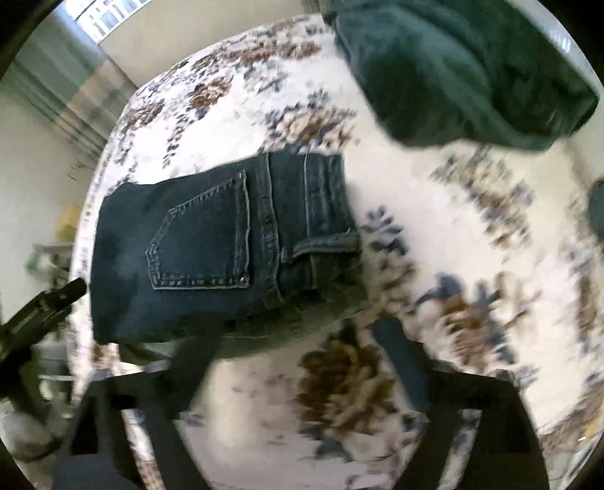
| pixel (392, 260) z-depth | 371 millimeters |
| pixel (462, 86) z-depth | 271 millimeters |
| pixel (290, 448) z-depth | 315 millimeters |
